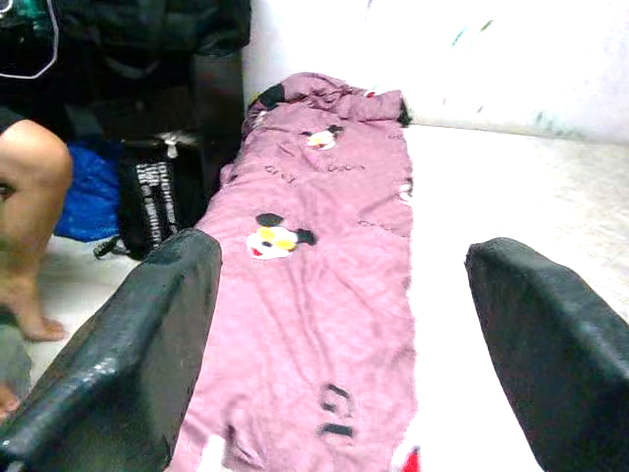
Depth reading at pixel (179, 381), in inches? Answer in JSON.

{"answer_in": 2.9}

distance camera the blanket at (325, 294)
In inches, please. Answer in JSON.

{"answer_in": 24.7}

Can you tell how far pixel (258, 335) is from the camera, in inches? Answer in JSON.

{"answer_in": 21.9}

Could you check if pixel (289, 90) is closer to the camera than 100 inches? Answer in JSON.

{"answer": true}

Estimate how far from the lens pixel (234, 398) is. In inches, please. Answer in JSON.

{"answer_in": 18.5}

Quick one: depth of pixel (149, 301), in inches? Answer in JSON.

{"answer_in": 2.6}

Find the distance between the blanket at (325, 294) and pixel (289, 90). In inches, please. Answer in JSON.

{"answer_in": 33.8}

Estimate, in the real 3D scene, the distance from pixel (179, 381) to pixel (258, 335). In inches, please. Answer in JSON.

{"answer_in": 19.7}

